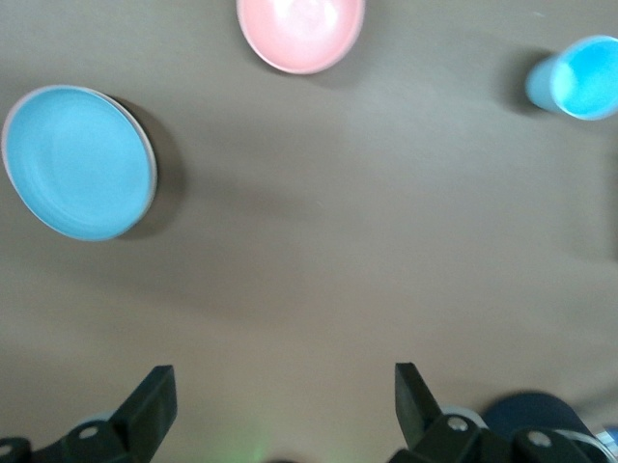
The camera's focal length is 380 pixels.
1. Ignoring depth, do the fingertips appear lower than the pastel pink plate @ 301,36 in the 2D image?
Yes.
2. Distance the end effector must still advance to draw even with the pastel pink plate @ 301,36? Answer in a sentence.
Ignoring sideways offset, the pastel pink plate @ 301,36 is ahead of the fingertips along the gripper's pointing direction by 32.3 centimeters.
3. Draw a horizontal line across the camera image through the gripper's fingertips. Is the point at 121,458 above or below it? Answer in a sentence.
The point at 121,458 appears below the gripper's fingertips in the camera image.
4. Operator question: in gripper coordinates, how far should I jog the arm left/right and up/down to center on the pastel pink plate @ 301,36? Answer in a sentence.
It's 0.2 centimeters to the right and 26.5 centimeters up in the gripper's frame.
